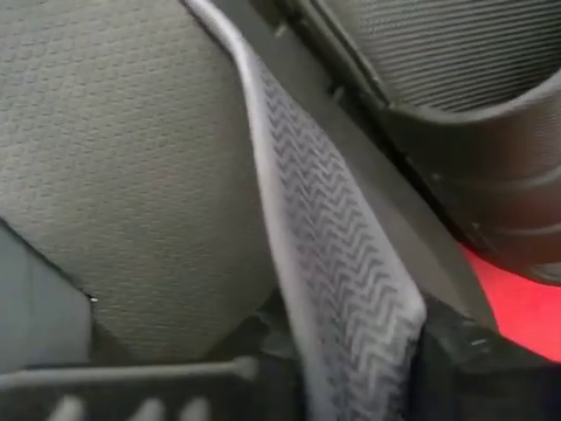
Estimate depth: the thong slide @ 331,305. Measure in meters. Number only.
0.068
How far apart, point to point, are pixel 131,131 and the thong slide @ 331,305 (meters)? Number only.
0.058
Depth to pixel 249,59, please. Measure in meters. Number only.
0.070
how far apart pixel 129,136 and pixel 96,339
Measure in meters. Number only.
0.054
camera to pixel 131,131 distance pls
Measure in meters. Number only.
0.087
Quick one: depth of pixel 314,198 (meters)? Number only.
0.072
